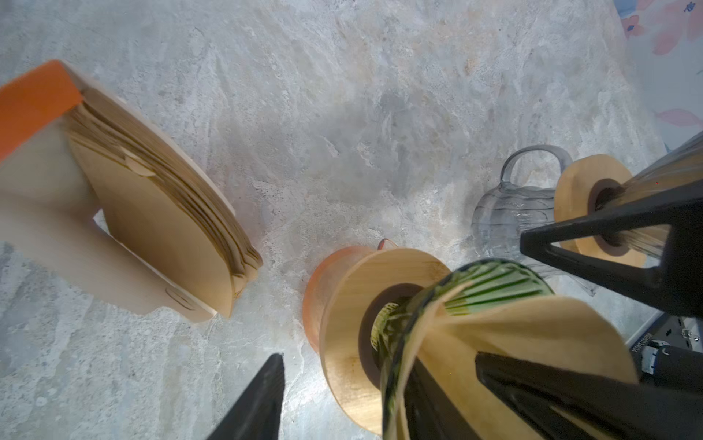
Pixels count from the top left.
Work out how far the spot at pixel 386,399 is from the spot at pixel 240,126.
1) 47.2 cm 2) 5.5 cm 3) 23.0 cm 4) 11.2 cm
3
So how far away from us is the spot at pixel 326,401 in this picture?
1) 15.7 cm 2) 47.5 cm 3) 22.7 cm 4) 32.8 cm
3
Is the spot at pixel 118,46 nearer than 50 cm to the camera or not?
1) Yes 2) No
1
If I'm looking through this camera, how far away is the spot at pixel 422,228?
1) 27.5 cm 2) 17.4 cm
1
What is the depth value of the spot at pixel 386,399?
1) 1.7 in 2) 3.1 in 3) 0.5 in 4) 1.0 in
2
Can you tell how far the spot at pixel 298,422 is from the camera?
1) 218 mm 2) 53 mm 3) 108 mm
1
